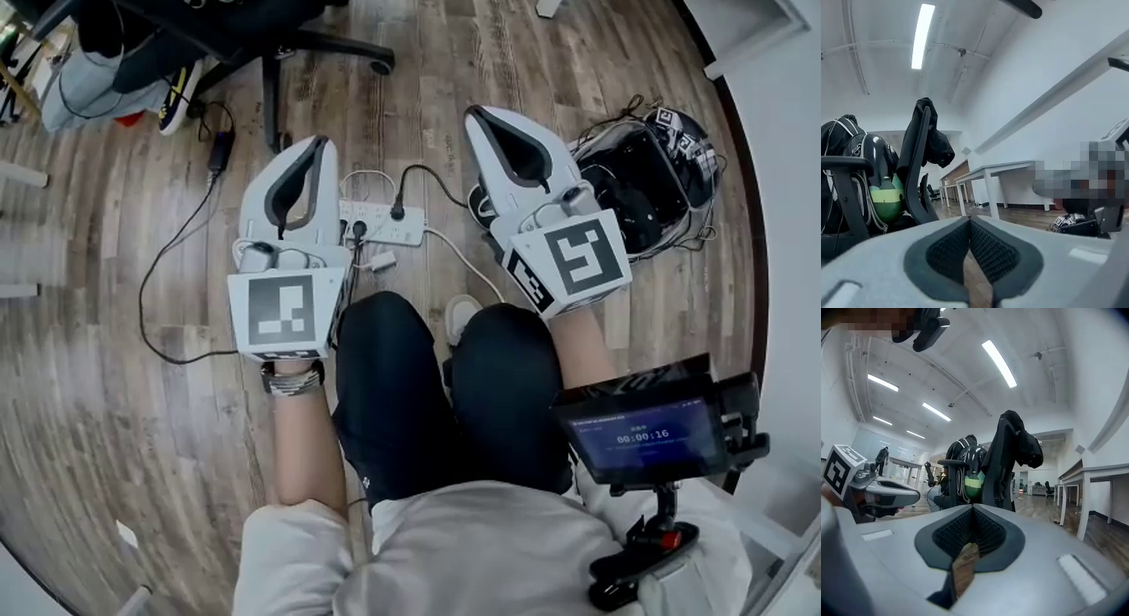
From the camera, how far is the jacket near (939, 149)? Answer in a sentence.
From the look of it, the jacket near (939, 149) is 2.4 feet from the camera.
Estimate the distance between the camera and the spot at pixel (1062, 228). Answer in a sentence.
In this image, the depth of the spot at pixel (1062, 228) is roughly 1.9 feet.
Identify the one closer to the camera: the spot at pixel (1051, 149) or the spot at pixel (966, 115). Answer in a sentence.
The spot at pixel (1051, 149) and the spot at pixel (966, 115) differ in depth, and the closer of them is the spot at pixel (1051, 149).
